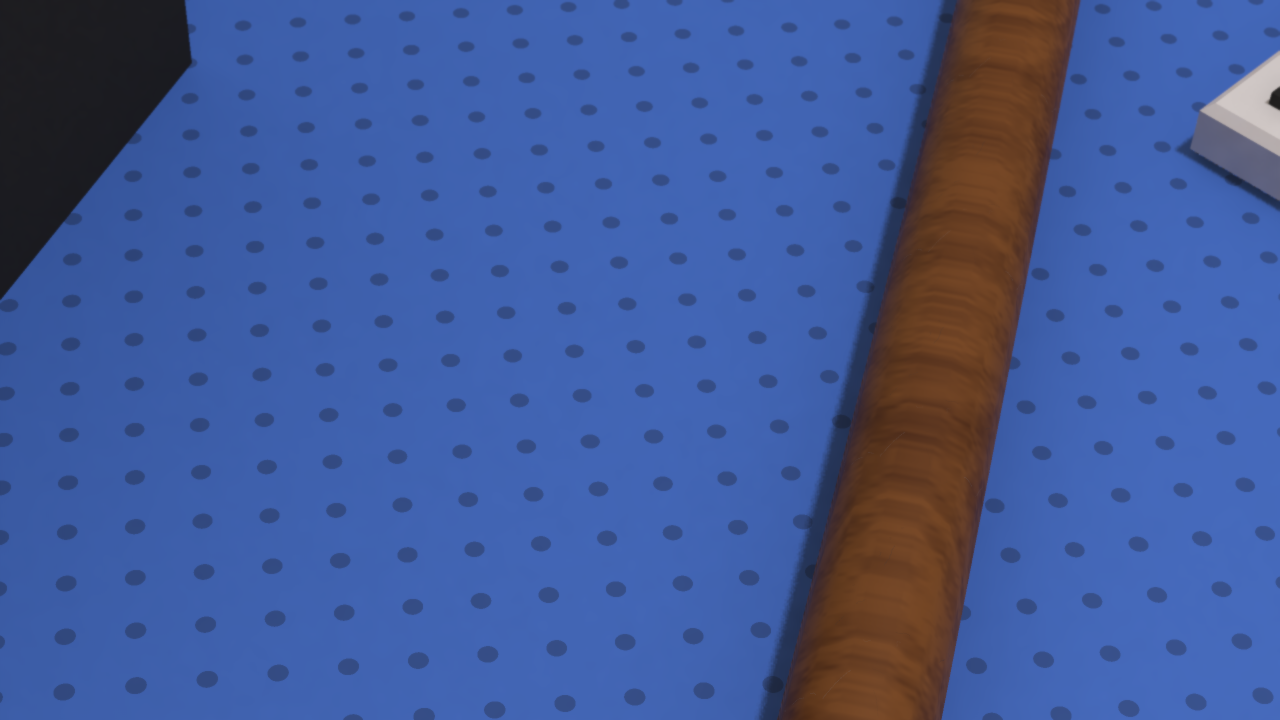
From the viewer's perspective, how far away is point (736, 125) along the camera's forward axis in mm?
525

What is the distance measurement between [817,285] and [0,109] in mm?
155

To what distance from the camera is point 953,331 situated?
44.8cm

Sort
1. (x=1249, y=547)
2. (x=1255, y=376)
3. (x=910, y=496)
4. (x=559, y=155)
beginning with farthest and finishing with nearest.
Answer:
1. (x=559, y=155)
2. (x=1255, y=376)
3. (x=1249, y=547)
4. (x=910, y=496)

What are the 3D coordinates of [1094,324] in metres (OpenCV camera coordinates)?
(0.086, -0.007, 0.487)

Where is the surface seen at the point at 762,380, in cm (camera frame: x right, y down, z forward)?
(2.3, 0.4, 47.4)

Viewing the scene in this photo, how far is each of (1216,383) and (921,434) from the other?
0.077m

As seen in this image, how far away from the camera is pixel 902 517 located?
0.417 meters

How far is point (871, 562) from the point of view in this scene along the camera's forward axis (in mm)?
410

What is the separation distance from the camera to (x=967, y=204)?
0.472 m

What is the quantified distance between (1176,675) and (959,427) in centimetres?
5.5

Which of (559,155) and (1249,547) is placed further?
(559,155)

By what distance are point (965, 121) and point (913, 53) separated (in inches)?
2.26

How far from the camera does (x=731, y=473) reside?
457 millimetres

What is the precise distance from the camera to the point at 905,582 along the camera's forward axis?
1.337 feet

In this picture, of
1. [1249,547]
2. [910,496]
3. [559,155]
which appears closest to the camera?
[910,496]

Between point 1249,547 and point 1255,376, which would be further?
point 1255,376

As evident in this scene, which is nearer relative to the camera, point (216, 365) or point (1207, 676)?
point (1207, 676)

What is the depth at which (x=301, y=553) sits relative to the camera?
1.445ft

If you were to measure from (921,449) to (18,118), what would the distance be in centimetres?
17.5

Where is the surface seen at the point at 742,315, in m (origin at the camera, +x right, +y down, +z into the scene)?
(0.019, -0.008, 0.486)

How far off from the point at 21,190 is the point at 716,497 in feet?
0.465

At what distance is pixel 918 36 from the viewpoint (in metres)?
0.548
